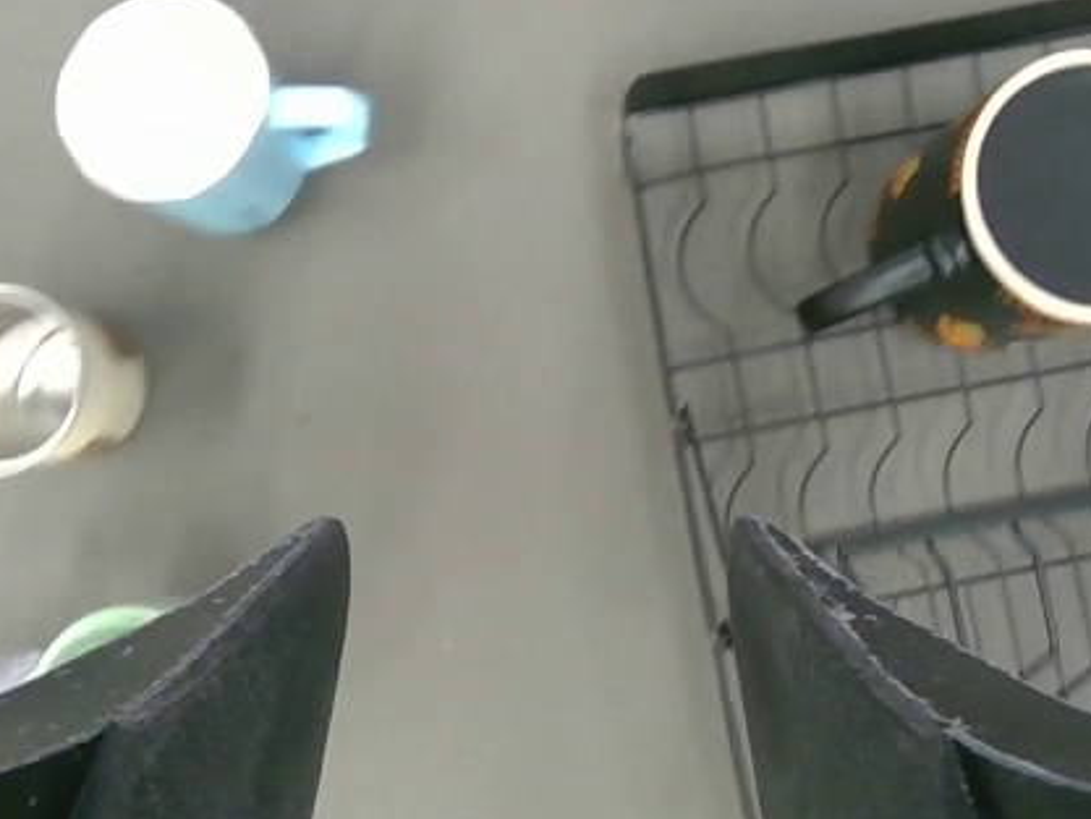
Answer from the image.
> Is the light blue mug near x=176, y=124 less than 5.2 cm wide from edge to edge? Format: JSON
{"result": false}
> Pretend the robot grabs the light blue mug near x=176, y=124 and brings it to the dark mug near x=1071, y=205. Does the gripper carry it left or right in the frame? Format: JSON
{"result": "right"}
